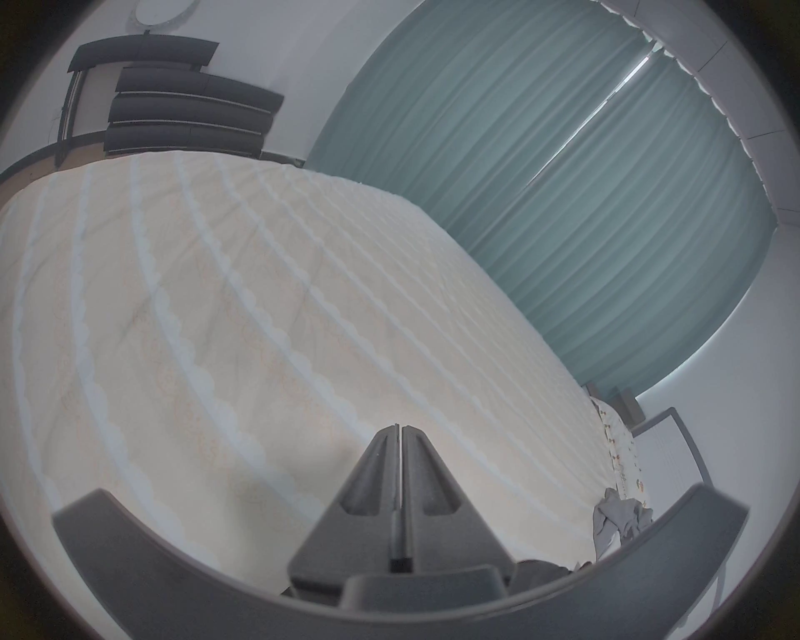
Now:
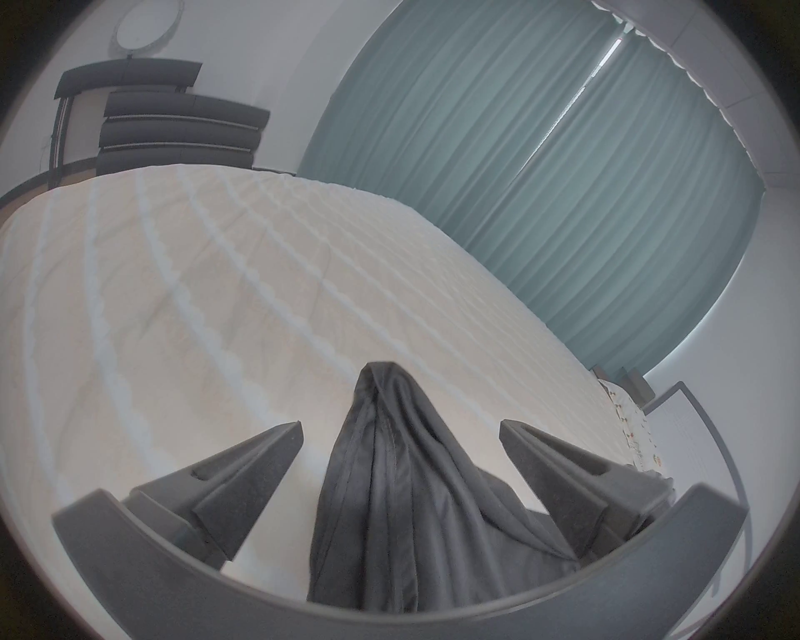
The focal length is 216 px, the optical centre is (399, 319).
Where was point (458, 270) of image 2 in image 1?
[458, 277]
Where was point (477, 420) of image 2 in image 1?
[457, 446]
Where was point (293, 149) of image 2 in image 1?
[304, 137]
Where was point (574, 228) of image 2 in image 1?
[581, 242]
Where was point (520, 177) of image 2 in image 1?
[532, 186]
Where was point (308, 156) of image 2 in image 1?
[319, 145]
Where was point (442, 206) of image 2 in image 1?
[449, 208]
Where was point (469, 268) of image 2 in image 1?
[470, 276]
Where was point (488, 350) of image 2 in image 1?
[479, 368]
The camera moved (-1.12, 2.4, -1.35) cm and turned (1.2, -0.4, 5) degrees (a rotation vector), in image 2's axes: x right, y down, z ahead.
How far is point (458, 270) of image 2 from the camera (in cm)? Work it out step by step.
In image 1: (458, 277)
Lens distortion: small
Corrected for the turn = (458, 277) rotated by (-1.2, 0.4, -5) degrees = (456, 277)
Shift in y = 277 - 270 = 7 px, too small to triangulate
Depth by eye ~ 65.4 cm
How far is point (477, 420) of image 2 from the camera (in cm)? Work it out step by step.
In image 1: (457, 446)
Lens distortion: too large to triangulate
Depth by eye ~ 22.4 cm
